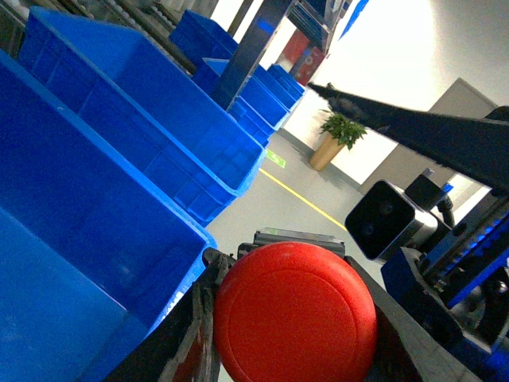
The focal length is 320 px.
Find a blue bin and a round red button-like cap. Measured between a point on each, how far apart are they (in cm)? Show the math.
Blue bin: at (99, 251), depth ~ 40.2 cm
Round red button-like cap: at (296, 316), depth ~ 6.8 cm
Gap across the image ~ 21.0 cm
Depth gap = 40.2 - 6.8 = 33.4 cm
Total distance = sqrt(gap across the image**2 + depth gap**2) = sqrt(21.0**2 + 33.4**2) = 39.5 cm
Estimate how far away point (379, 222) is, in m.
0.195
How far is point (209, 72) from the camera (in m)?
1.007
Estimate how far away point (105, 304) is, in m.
0.406
